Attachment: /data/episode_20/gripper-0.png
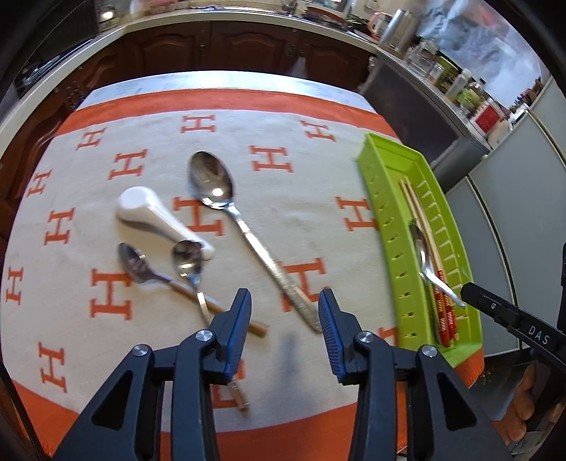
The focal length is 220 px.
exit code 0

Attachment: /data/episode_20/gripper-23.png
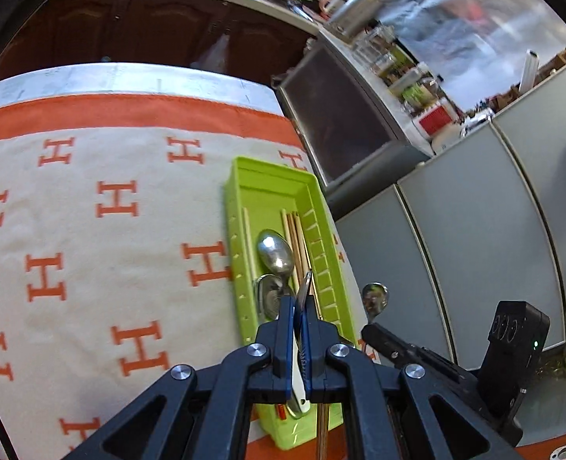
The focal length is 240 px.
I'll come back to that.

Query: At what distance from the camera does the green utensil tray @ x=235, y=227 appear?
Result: 239 mm
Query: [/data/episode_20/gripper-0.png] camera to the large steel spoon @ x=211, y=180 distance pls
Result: 195 mm
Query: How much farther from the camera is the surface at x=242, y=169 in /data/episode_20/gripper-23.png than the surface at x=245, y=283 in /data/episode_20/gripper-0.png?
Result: 97 mm
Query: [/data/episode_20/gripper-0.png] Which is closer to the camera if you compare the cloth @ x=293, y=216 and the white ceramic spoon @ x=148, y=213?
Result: the white ceramic spoon
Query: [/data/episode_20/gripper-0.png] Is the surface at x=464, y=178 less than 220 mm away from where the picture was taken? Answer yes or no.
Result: no
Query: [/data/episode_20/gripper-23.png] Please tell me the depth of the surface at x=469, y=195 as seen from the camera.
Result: 446 mm
